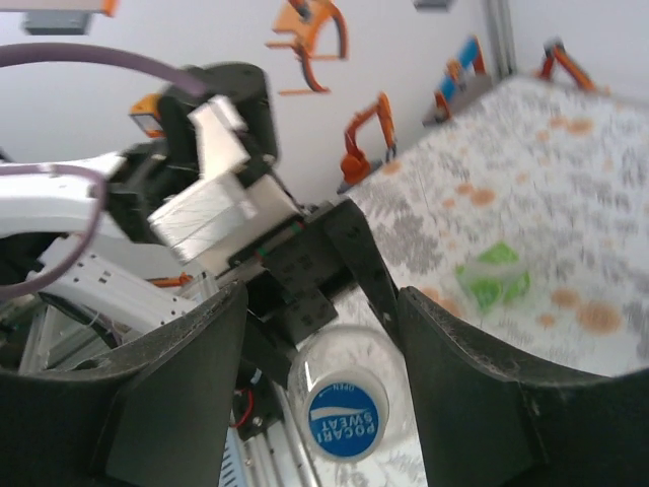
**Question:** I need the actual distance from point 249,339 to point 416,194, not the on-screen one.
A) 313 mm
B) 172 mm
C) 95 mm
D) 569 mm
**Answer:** D

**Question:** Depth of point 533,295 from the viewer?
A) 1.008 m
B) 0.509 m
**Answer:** B

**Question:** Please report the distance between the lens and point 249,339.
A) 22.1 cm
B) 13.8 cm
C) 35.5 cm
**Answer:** A

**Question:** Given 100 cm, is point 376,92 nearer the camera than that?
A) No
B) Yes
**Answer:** B

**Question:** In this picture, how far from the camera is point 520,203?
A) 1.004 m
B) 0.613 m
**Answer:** B

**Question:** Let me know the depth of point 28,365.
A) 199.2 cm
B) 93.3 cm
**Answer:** B

